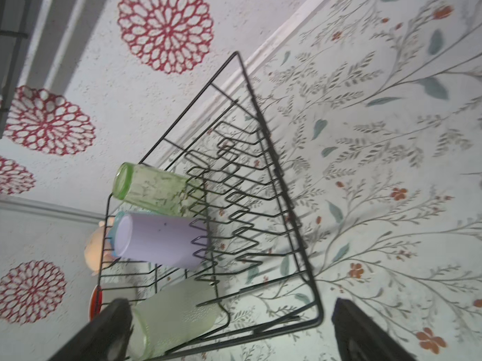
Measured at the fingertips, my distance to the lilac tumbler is twenty-eight centimetres.
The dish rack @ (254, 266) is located twenty-five centimetres from the end effector's fingertips.
